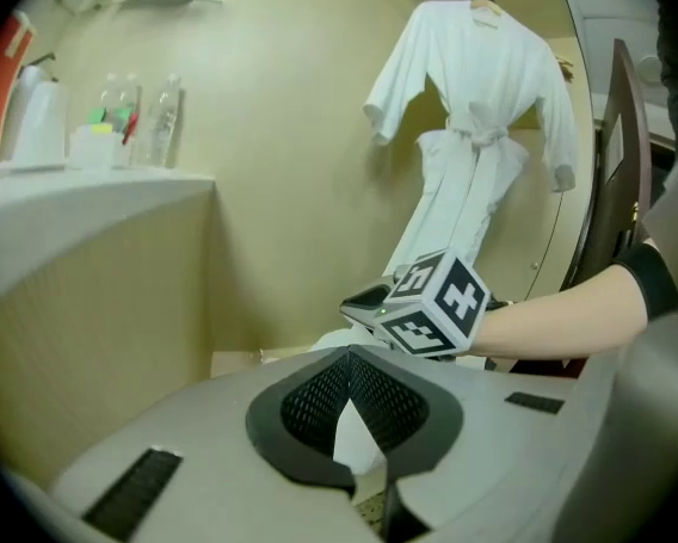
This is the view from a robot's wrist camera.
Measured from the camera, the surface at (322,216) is 0.515 meters away.
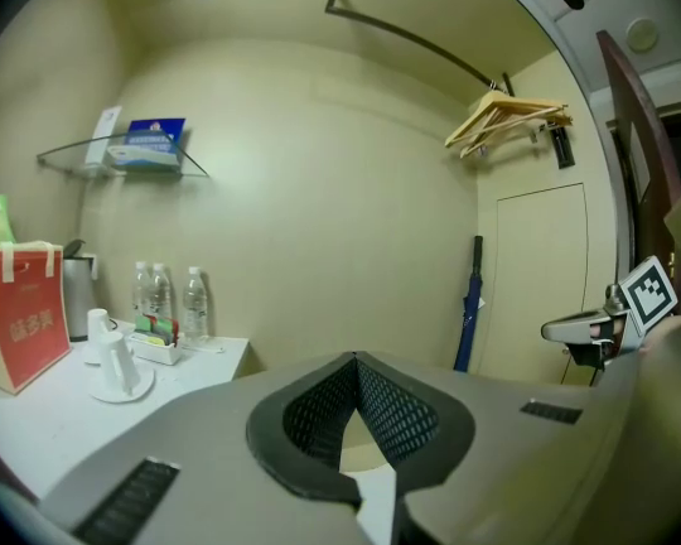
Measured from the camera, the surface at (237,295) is 0.538 meters away.
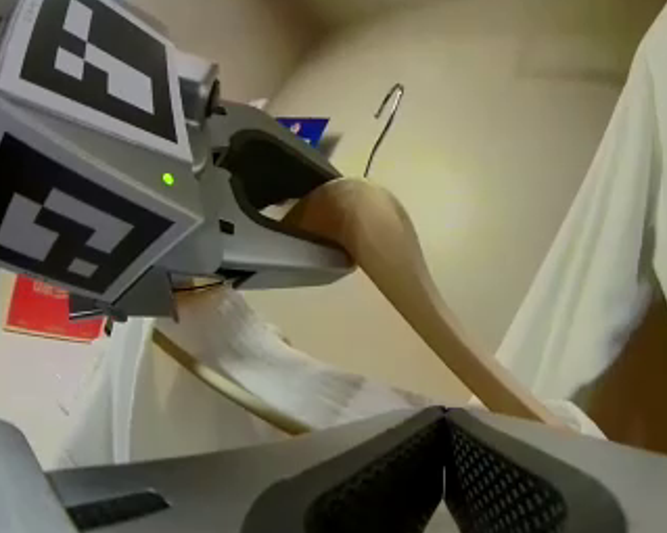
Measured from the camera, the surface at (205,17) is 0.852 meters away.
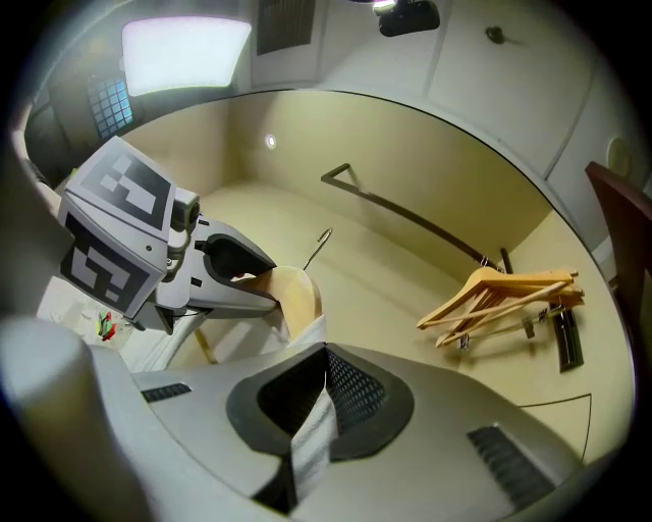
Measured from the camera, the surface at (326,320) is 0.514 meters away.
